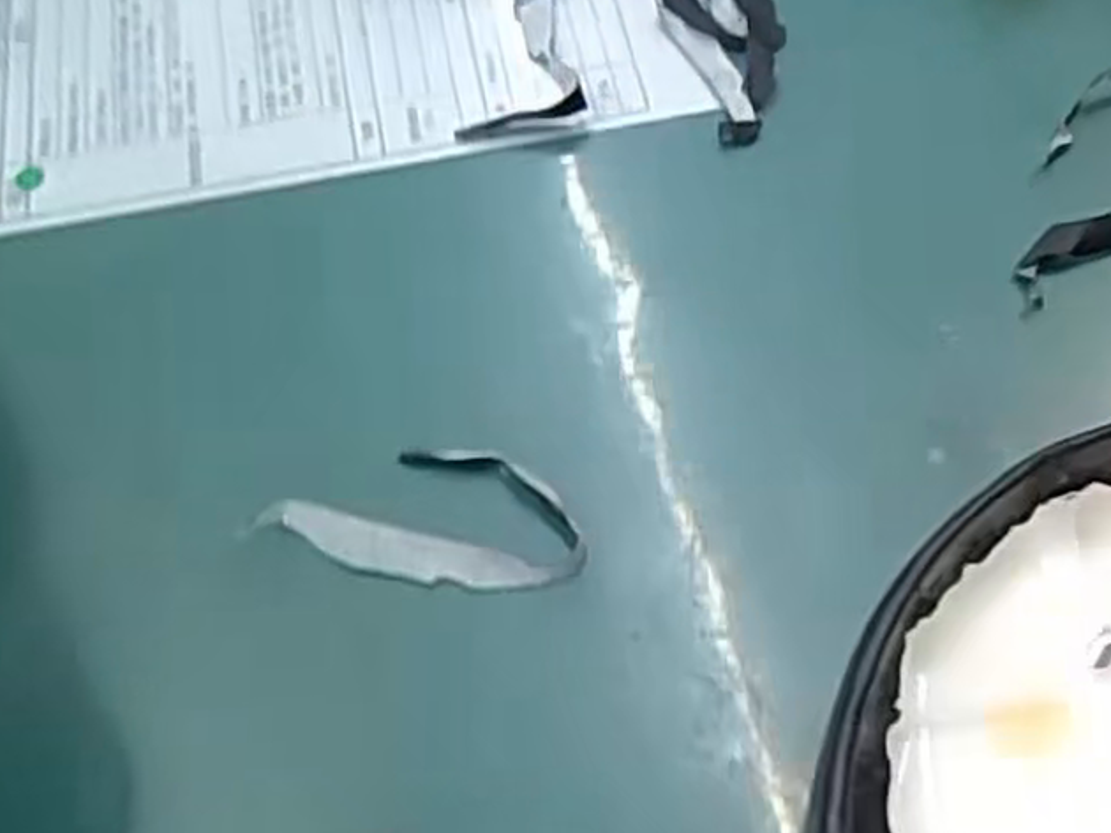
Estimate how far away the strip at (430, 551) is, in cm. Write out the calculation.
Opposite edges: (252, 524), (584, 540)
Real size ≈ 10.3 cm
Size in pixels = √((584 − 252)² + (540 − 524)²) = 332 px
Focal length ≈ 1270 px
Depth = focal length × real size ÷ size in pixels = 1270 × 10.3 ÷ 332 = 39.4 cm
